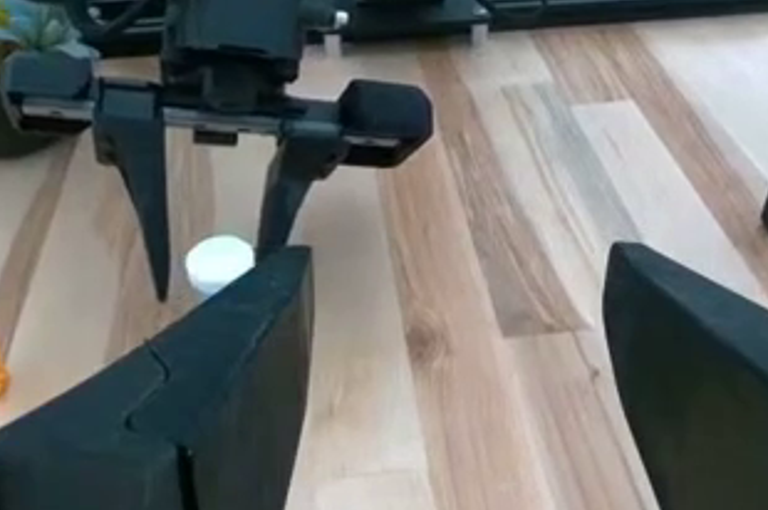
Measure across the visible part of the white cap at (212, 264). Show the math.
Real size ≈ 2.6 cm
Edges: (188, 281), (243, 243)
Apparent size = √((243 − 188)² + (281 − 243)²) = 67 px
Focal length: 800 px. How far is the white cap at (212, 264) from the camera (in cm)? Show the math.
Distance = focal length × real size / apparent size = 800 × 2.6 / 67 = 31.0 cm
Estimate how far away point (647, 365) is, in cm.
9.0
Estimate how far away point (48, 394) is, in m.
0.338
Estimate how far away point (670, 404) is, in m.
0.085
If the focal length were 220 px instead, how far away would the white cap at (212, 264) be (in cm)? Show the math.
Distance = focal length × real size / apparent size = 220 × 2.6 / 67 = 8.5 cm
